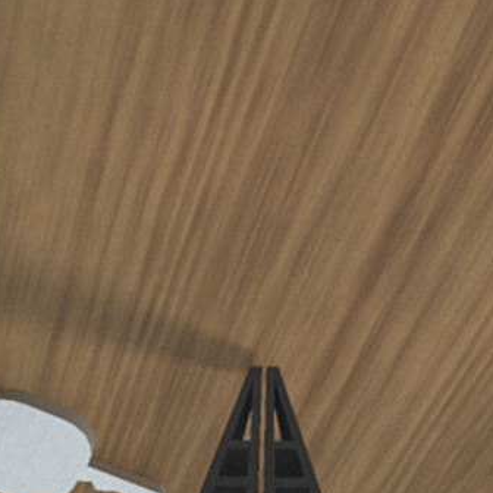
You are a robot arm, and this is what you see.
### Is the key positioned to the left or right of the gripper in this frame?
Left.

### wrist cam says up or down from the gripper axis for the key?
Down.

